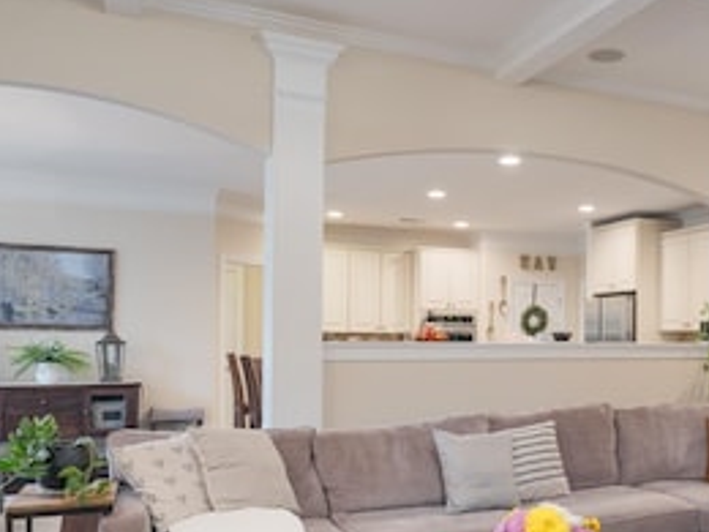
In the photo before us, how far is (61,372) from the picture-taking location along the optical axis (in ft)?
25.3

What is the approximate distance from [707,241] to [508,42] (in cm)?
394

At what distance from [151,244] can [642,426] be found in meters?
5.43

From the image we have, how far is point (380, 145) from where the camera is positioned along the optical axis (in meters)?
4.48

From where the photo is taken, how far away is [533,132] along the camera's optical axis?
4764mm

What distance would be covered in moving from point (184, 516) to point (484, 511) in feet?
4.20

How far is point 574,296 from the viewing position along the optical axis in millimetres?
10093

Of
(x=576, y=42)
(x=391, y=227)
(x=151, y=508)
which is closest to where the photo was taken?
(x=151, y=508)

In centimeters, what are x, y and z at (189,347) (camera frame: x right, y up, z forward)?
(-149, -83, 827)

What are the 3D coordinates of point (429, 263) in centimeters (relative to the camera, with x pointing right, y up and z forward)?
(97, 2, 986)

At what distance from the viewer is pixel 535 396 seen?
476cm

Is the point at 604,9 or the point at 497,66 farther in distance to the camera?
the point at 497,66

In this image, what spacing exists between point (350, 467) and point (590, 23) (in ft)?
7.82

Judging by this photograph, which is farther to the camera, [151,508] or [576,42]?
[576,42]

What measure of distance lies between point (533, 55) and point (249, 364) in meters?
4.00

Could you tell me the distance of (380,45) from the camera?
4457 mm

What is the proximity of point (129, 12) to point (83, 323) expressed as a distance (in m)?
4.51

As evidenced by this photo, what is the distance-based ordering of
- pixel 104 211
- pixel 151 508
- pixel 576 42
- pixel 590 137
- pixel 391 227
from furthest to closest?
pixel 391 227, pixel 104 211, pixel 590 137, pixel 576 42, pixel 151 508

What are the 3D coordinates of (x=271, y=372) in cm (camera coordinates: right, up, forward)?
(-38, -55, 420)

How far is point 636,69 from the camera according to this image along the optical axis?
4.55 metres

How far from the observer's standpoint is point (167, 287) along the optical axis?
8290 millimetres

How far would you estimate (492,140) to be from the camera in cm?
469

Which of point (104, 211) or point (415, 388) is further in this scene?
point (104, 211)
